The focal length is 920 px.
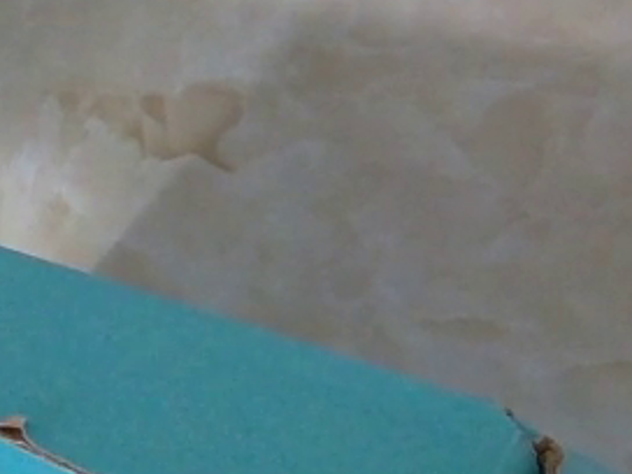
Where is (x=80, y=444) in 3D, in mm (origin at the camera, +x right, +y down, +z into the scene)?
(-29, 26, 116)

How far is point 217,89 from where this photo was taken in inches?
11.48

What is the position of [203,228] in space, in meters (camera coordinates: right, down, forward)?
(-0.033, -0.002, 0.283)

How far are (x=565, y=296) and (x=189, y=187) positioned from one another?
0.406ft

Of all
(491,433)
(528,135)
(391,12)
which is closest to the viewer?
(491,433)

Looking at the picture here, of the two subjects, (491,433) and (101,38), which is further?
(101,38)

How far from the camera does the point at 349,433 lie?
0.354 feet

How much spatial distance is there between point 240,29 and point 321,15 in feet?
0.09

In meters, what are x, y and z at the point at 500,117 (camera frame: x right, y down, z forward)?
(0.049, -0.032, 0.242)

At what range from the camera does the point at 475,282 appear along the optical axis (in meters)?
0.24

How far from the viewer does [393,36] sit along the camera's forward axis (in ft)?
0.86

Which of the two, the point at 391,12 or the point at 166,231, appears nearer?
the point at 391,12

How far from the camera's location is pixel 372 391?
11.2 cm

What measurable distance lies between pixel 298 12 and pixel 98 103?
0.254 feet

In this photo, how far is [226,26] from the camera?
0.29 m

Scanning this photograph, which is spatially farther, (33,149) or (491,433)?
(33,149)

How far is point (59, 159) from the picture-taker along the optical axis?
0.32 meters

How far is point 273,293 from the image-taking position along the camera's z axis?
26.6 cm

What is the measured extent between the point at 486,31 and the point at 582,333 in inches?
3.43

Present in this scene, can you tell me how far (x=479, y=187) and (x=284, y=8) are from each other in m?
0.09

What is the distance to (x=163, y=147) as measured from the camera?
11.72 inches

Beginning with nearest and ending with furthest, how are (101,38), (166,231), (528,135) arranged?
(528,135)
(166,231)
(101,38)

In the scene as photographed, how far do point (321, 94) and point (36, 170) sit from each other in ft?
0.36
